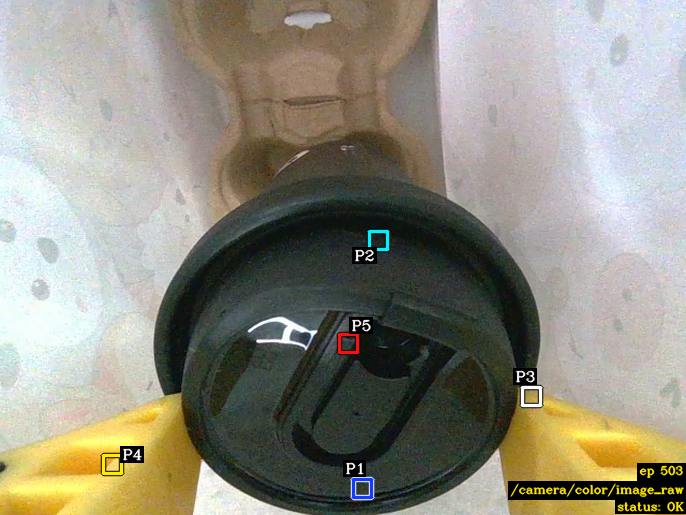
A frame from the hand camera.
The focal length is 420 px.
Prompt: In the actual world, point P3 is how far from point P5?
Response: 4.1cm

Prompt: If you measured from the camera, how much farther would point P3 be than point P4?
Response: 2.2cm

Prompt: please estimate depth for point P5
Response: 7.7cm

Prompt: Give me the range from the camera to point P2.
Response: 8.4cm

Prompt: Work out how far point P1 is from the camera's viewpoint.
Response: 9.6cm

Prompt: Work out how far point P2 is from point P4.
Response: 5.9cm

